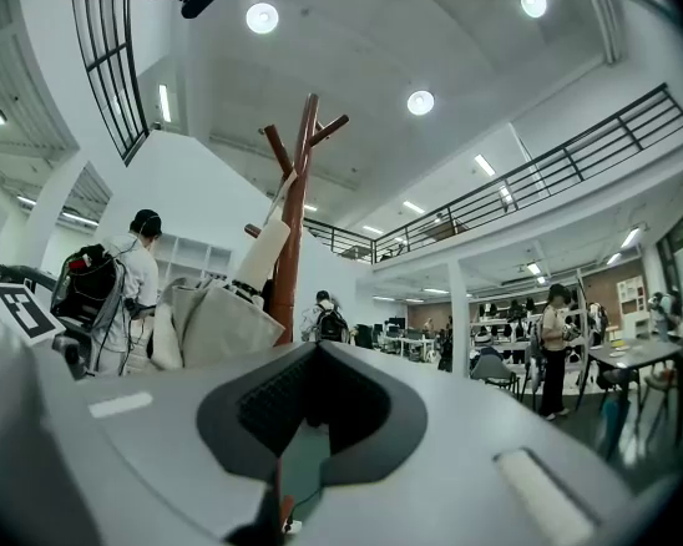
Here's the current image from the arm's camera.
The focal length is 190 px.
how far away is the rack seen at 292,226 from pixel 364,125
(Unit: feet) Number only.

15.9

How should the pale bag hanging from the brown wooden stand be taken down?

Grip it by its strap and lift it up and off the peg gently, so the stand doesn't tip.

Which sits further from the lens, pixel 364,125 or pixel 374,201?

pixel 374,201

Along the camera's depth axis, how much farther is pixel 396,170 than the rack seen at 292,226? (Unit: feet) Number only.

14.9

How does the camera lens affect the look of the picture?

The wide-angle lens bends straight lines into curves and leaves the corners dark.

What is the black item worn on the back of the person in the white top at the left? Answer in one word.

Backpack

Seen from the camera, which is farther off, pixel 440,145 or pixel 425,171?

pixel 425,171

